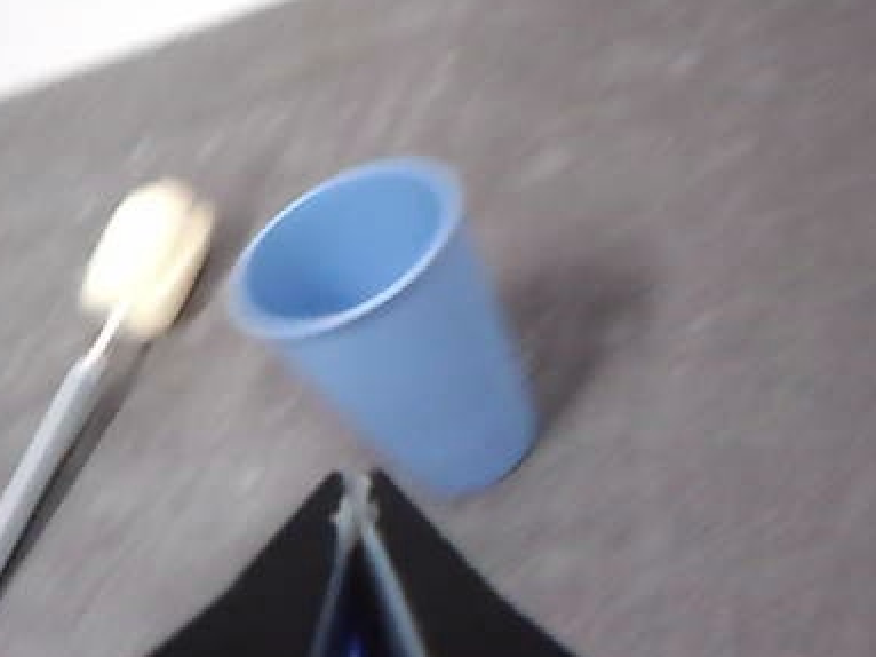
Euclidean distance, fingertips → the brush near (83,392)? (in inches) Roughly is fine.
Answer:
Approximately 17 inches.
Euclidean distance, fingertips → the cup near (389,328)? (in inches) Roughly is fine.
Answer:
Approximately 7 inches.
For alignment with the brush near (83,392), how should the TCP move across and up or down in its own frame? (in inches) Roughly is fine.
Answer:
Left: 6 inches; down: 7 inches.
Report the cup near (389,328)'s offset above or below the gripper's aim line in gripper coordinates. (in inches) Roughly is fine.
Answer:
Down: 2 inches.
